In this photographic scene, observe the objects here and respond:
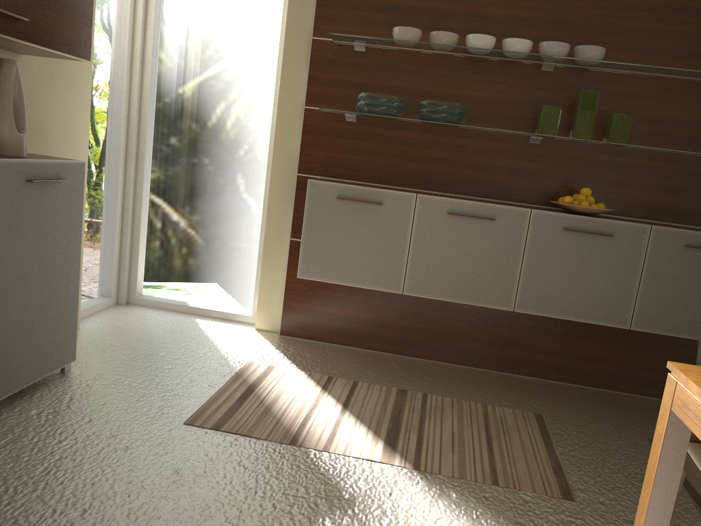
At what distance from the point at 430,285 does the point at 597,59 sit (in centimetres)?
150

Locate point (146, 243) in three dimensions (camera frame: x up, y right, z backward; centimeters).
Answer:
(13, -139, -414)

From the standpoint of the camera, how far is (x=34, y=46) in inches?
93.3

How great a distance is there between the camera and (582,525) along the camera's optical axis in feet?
7.14

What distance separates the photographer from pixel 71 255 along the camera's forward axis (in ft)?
9.15

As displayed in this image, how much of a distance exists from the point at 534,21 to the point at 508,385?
2.08m

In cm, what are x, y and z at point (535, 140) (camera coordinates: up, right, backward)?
(70, 106, -349)

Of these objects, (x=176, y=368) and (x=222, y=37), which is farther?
(x=222, y=37)

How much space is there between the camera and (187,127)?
13.0 feet

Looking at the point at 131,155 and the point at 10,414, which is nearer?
the point at 10,414

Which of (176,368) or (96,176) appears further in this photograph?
(96,176)

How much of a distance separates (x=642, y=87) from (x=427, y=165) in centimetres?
126

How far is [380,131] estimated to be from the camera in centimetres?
364

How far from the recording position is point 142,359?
10.6ft

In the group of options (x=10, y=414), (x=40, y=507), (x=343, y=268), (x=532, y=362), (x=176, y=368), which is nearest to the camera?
(x=40, y=507)

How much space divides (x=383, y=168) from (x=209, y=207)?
1.21 m

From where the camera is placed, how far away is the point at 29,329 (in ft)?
8.42

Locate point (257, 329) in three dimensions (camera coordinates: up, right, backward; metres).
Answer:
(-0.43, -0.61, -3.99)

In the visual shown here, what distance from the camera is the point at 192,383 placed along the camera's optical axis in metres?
2.99

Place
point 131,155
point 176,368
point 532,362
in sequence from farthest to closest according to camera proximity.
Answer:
1. point 131,155
2. point 532,362
3. point 176,368

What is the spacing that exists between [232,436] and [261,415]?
244mm

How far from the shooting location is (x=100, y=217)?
384cm

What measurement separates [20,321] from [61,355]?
372 mm
